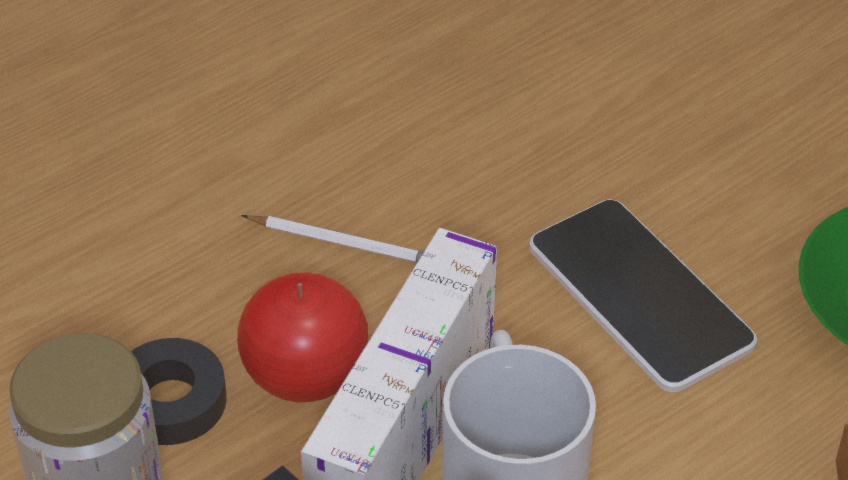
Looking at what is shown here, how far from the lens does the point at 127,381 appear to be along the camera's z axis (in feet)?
3.147

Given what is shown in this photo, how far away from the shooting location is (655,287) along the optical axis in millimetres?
1173

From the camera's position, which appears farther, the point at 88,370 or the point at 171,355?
the point at 171,355

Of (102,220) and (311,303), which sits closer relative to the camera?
(311,303)

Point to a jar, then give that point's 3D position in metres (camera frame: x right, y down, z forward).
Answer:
(83,412), at (-0.172, 0.087, 0.945)

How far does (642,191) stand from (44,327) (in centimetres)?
39.9

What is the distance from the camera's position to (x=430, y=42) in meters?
1.349

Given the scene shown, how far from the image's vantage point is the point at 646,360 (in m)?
1.131

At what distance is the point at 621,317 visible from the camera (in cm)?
115.5

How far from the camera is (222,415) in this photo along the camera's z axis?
3.647 feet

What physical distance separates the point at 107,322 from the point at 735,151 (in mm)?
436

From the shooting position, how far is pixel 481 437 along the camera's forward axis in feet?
3.508

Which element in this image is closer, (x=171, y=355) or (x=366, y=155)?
(x=171, y=355)

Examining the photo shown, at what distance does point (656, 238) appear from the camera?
1202 millimetres

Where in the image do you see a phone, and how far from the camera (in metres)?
(643, 295), 1.168 metres

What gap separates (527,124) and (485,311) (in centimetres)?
22.4

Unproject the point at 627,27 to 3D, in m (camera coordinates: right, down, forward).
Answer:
(0.148, -0.154, 1.361)

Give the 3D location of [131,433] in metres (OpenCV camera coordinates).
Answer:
(-0.150, 0.099, 0.960)
